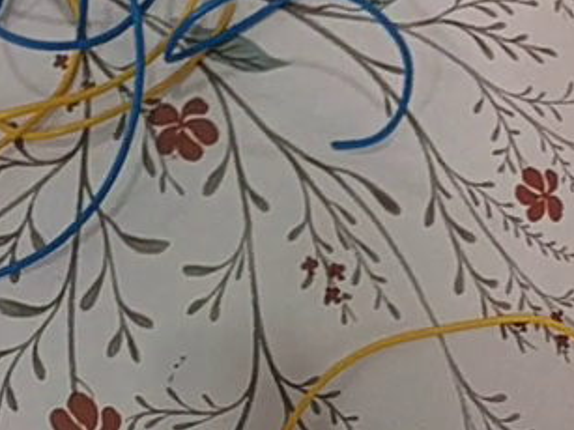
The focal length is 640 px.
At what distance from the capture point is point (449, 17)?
155 mm

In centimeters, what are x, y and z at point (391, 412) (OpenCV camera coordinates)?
(2.5, 4.7, 14.7)

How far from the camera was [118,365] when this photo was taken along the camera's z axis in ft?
0.465

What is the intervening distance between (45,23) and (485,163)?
114mm

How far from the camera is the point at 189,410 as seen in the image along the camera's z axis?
0.143m

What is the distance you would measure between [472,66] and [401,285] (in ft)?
0.190

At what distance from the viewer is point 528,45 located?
0.513ft

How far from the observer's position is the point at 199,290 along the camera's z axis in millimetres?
145

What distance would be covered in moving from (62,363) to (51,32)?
80 mm

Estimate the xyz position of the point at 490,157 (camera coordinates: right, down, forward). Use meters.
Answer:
(0.051, -0.014, 0.153)

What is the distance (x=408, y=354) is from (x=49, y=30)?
11.7cm

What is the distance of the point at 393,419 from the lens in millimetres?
147

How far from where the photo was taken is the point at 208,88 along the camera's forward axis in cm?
14.8

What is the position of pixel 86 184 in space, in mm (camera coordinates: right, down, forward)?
(-47, -7, 144)

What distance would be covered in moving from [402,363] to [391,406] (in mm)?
11

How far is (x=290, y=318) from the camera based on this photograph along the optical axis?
146mm

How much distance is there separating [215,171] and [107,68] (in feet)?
0.119

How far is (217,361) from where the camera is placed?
144 millimetres
